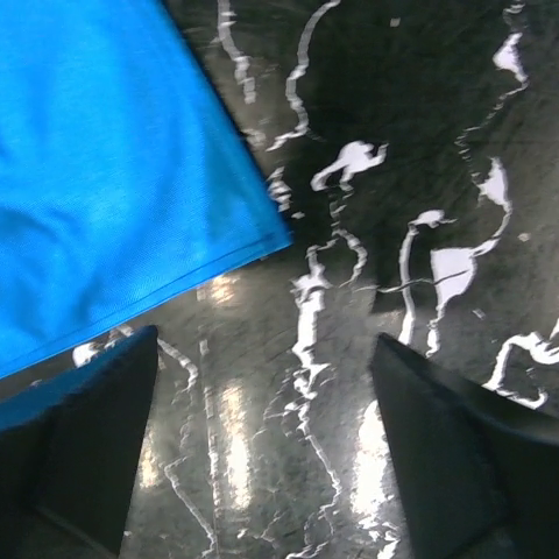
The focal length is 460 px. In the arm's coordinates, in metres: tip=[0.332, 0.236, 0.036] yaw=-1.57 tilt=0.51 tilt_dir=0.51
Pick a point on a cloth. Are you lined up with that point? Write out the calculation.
Cloth: at (76, 181)
Spot straight below the gripper: (277, 310)
Offset right in the image ≈ -0.073 m
Offset up in the image ≈ 0.046 m
Image right, in the arm's axes = (cos(yaw), sin(yaw)) = (cos(-1.57), sin(-1.57)) = (0.001, -1.000)
Image up, in the arm's axes = (-sin(yaw), cos(yaw)) = (1.000, 0.001)
Move = offset right * image right + offset up * image up = -0.073 * (0.001, -1.000) + 0.046 * (1.000, 0.001) = (0.046, 0.073) m
Target = tip + move = (0.332, 0.236) + (0.046, 0.073) = (0.378, 0.309) m
Length of the move = sqrt(0.046^2 + 0.073^2) = 0.086 m
Lined up (within 0.02 m)? 0.086 >= 0.02, so no
